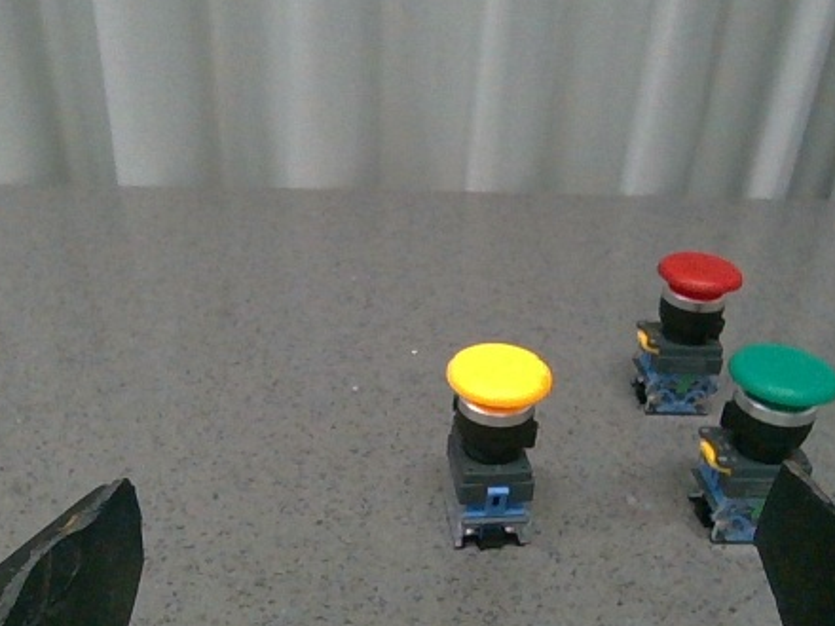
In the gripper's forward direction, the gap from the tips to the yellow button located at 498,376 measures sixteen centimetres.
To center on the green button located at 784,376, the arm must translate right.
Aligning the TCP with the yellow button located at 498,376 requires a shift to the right.
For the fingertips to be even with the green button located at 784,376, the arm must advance sixteen centimetres.
